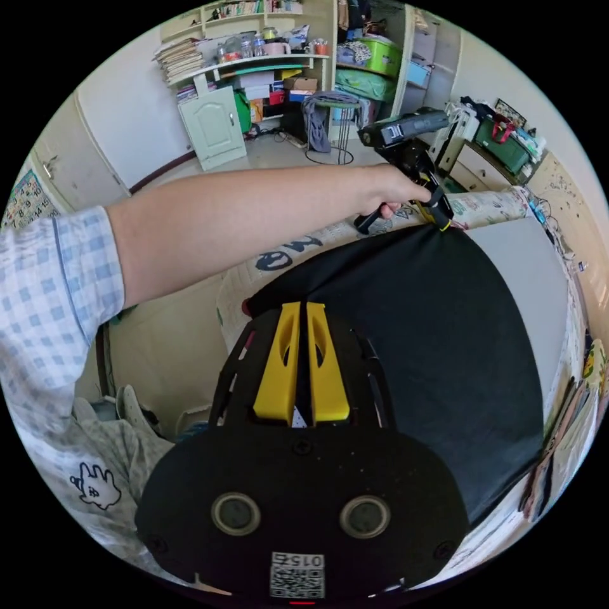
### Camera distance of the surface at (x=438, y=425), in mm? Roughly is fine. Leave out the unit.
168

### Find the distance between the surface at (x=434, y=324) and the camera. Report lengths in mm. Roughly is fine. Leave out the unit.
202

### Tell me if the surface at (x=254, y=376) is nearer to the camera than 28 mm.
No

